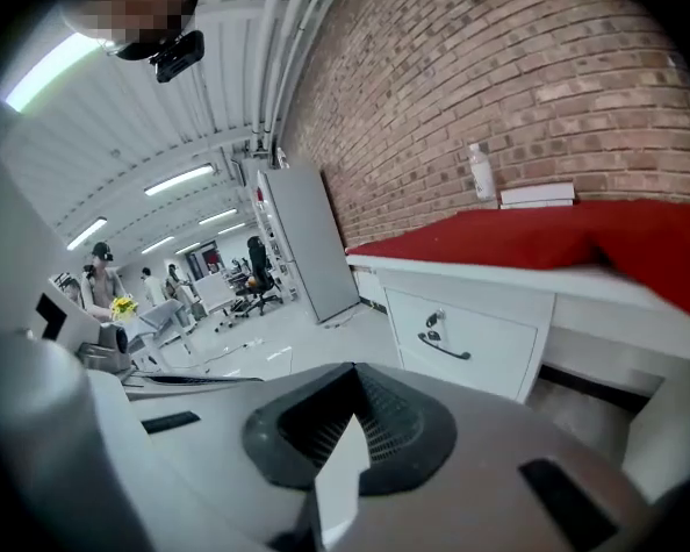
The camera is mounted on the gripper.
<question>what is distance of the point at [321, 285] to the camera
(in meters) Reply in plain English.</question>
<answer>Maybe 1.68 m.</answer>
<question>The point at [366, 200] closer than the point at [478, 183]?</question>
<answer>No</answer>
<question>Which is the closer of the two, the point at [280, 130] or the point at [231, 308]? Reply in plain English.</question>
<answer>Looks like the point at [280, 130].</answer>
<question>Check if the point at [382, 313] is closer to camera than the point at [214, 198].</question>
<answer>Yes</answer>
